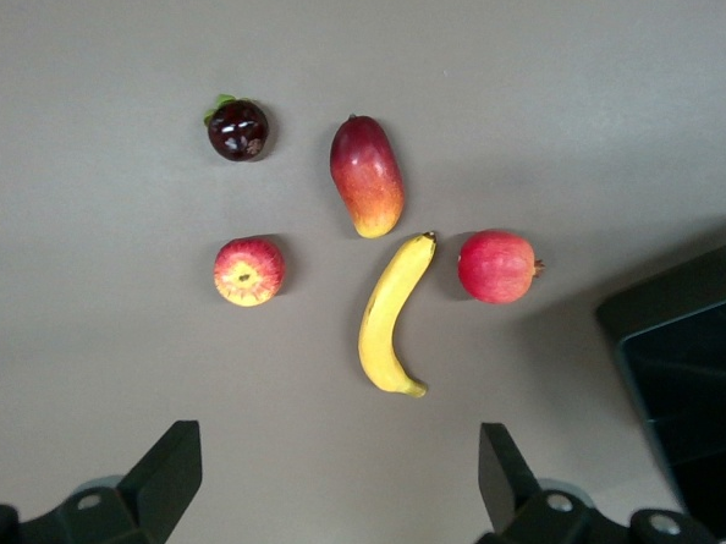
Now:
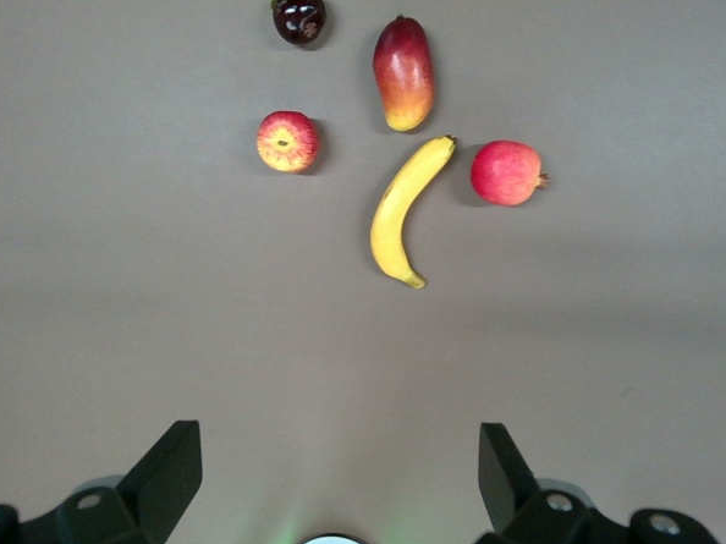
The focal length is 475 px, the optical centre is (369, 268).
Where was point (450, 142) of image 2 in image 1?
[430, 241]
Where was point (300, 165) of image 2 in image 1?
[267, 298]
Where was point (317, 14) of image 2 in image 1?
[258, 126]
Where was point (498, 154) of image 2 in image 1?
[487, 255]
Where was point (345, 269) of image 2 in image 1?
[336, 389]
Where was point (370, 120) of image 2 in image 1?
[337, 225]
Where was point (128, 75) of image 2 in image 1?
[53, 217]
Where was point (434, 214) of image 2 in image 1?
[424, 315]
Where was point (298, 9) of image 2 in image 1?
[237, 126]
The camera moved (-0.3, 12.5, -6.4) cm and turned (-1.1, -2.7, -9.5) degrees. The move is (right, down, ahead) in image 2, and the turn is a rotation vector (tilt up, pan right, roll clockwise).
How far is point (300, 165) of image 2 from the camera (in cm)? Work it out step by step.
In image 1: (267, 298)
Lens distortion: small
Without the rotation = (267, 298) rotated by (1.1, 2.7, 9.5) degrees = (287, 273)
Disparity in y = 273 − 165 = 108 px
Pixels from centre = 273 − 268 = 5 px
Depth = (focal length × move down − pixels from centre × move ahead) / disparity = (475 × 12.5 − 5 × (-6.4)) / 108 = (5937.5 − (-32)) / 108 = 5969.5 / 108 = 55.3 cm
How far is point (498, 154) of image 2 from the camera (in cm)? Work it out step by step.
In image 1: (487, 255)
Lens distortion: small
Without the rotation = (487, 255) rotated by (1.1, 2.7, 9.5) degrees = (512, 267)
Disparity in y = 267 − 154 = 113 px
Pixels from centre = 267 − 268 = -1 px
Depth = (focal length × move down − pixels from centre × move ahead) / disparity = (475 × 12.5 − (-1) × (-6.4)) / 113 = (5937.5 − 6.4) / 113 = 5931.1 / 113 = 52.5 cm
